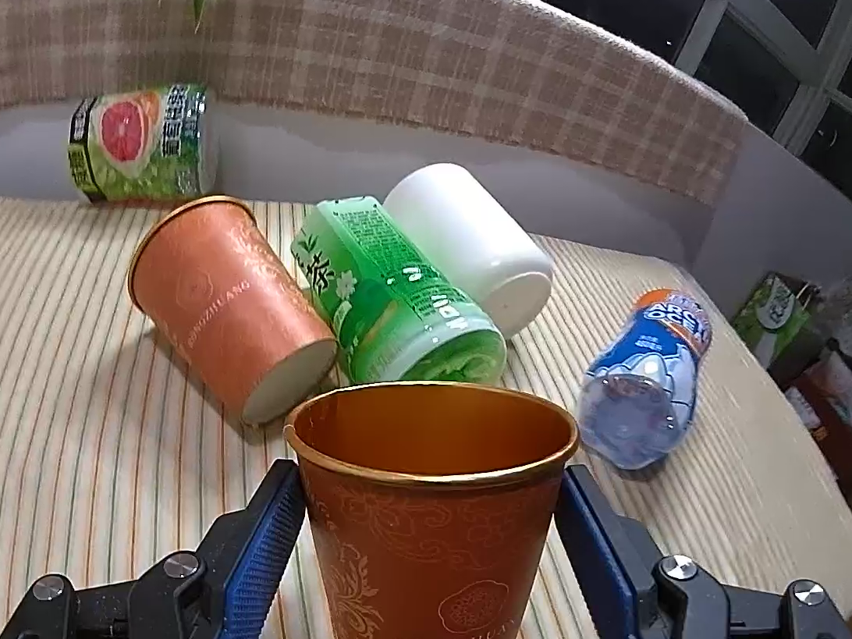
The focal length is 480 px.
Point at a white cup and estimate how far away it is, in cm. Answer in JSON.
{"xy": [456, 223], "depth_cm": 25.2}
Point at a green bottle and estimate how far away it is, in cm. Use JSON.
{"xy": [400, 322], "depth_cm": 19.0}
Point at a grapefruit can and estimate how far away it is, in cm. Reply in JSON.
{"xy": [144, 146], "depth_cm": 24.3}
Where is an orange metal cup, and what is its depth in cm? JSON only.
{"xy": [431, 488], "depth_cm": 8.5}
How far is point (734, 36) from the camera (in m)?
1.059
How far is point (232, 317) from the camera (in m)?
0.170
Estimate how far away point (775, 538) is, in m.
0.240
